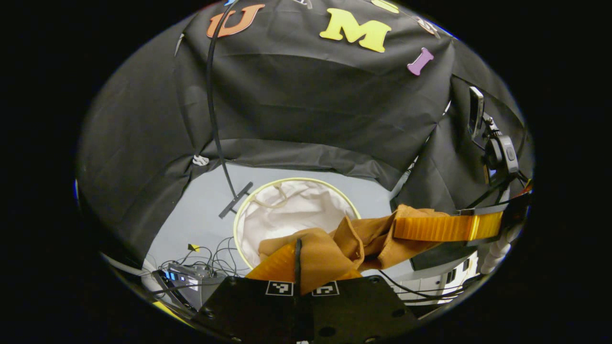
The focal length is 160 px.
Prompt: Find the depth of point (x=420, y=127).
A: 117 centimeters
B: 177 centimeters
C: 77 centimeters
Response: C

Prompt: For point (x=233, y=89) and point (x=300, y=131), whose distance to the camera is larger?
A: point (x=233, y=89)
B: point (x=300, y=131)
Response: B

Prompt: Would point (x=259, y=75) be farther from the viewpoint than point (x=193, y=200)?
A: Yes
B: No
Response: B

Prompt: How much distance separates the camera from point (x=241, y=90)?
A: 188 centimeters
B: 63 centimeters
C: 108 centimeters
Response: B

Prompt: What is the distance between the camera and point (x=251, y=73)?
A: 32 centimeters
B: 55 centimeters
Response: B

Prompt: Please compute the straight-line distance between point (x=259, y=75) and point (x=193, y=200).
A: 35 centimeters
B: 98 centimeters
C: 59 centimeters
Response: B

